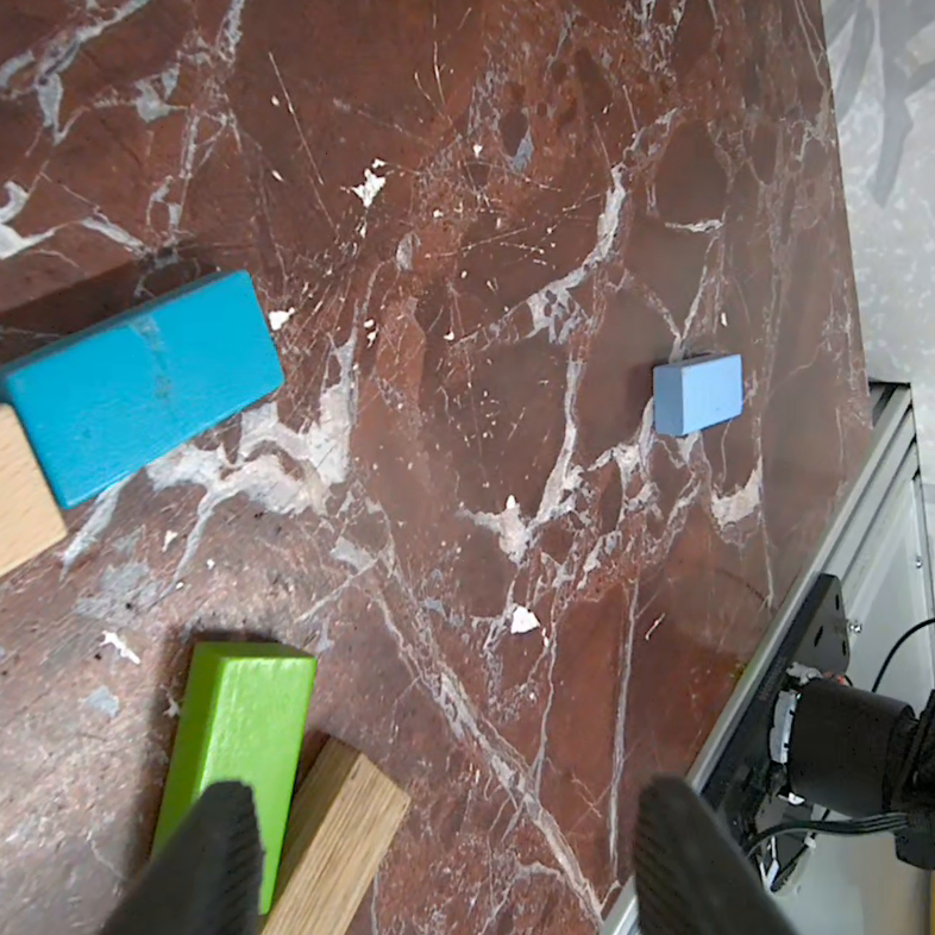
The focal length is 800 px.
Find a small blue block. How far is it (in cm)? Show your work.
Location: (115, 393)
Opposite edges: (29, 440), (265, 322)
Apparent span = sqrt((265 - 29)^2 + (440 - 322)^2) = 264 px
Actual span ≈ 5.8 cm
Depth = focal length * actual span / apparent span = 800 * 5.8 / 264 = 17.6 cm
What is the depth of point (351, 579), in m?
0.24
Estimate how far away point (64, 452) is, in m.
0.17
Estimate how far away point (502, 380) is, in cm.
28.9
